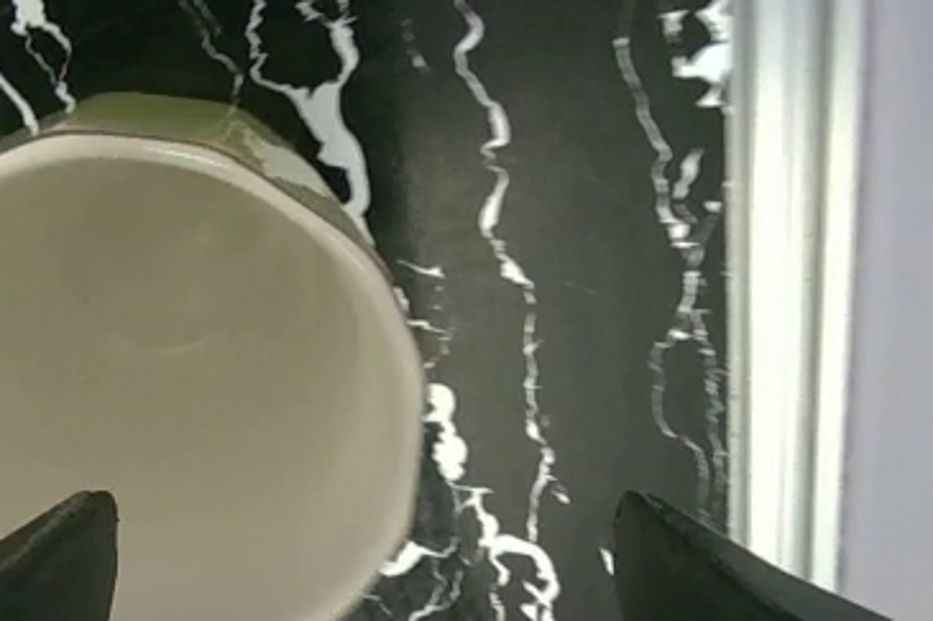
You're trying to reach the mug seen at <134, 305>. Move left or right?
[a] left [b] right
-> a
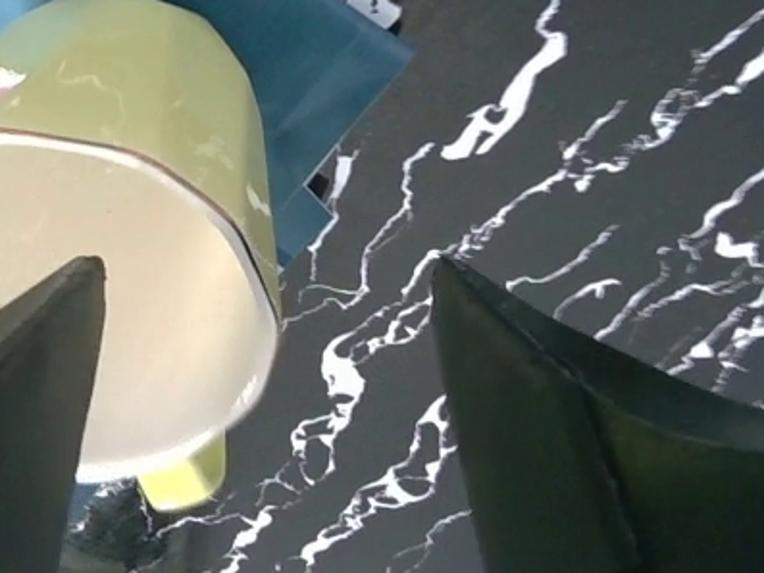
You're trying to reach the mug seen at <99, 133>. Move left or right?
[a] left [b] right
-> a
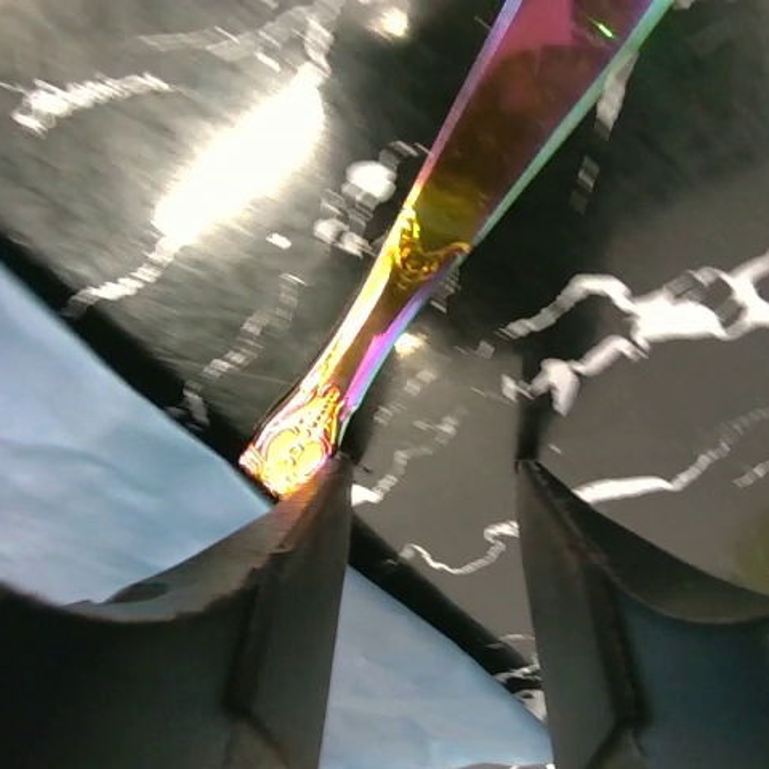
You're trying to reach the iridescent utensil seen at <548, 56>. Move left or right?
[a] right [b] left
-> a
